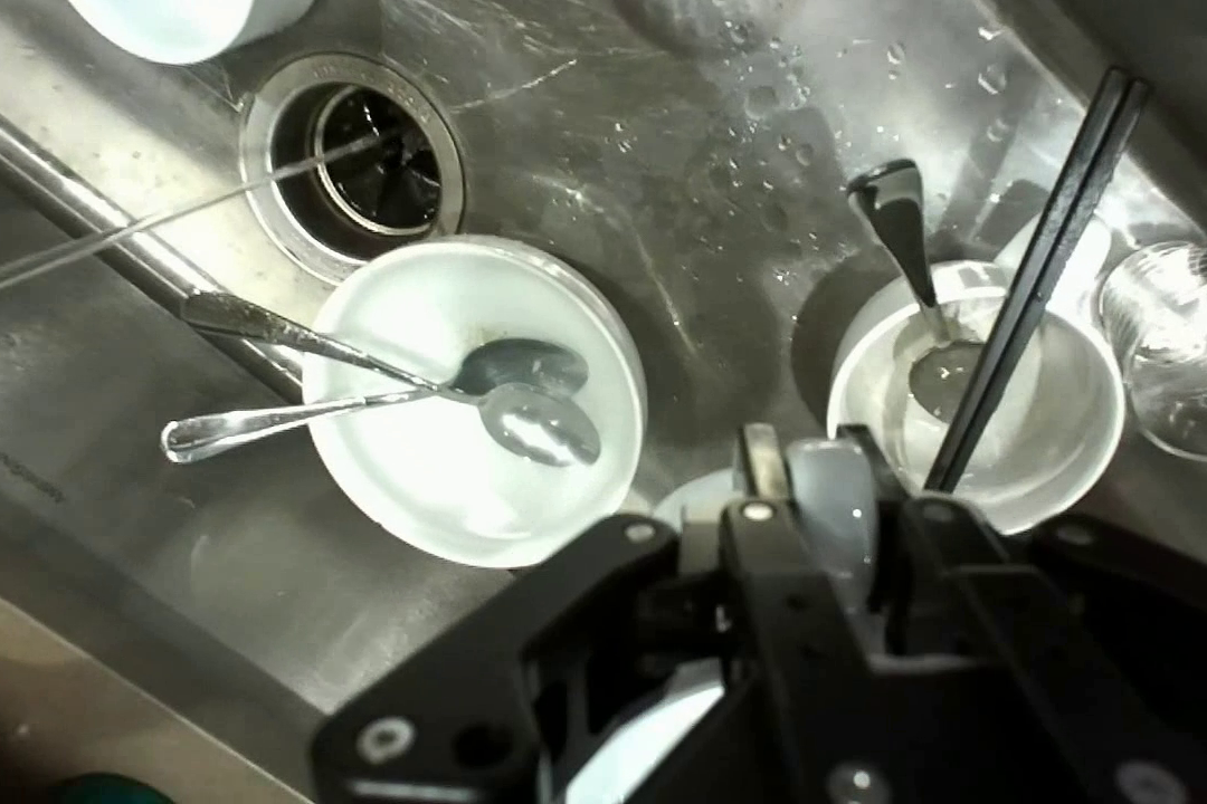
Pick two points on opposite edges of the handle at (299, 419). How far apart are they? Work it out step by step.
True size ≈ 12.1 cm
Edge pixels: (161, 446), (430, 394)
Size in the image = √((430 − 161)² + (446 − 394)²) = 274 px
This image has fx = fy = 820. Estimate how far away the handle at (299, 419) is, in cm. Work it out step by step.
Distance = focal length × true size / size in the image = 820 × 12.1 / 274 = 36.2 cm
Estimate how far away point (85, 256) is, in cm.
41.7
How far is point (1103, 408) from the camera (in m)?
0.314
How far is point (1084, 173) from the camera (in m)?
0.269
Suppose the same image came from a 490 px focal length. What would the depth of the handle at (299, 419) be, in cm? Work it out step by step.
Distance = focal length × true size / size in the image = 490 × 12.1 / 274 = 21.6 cm
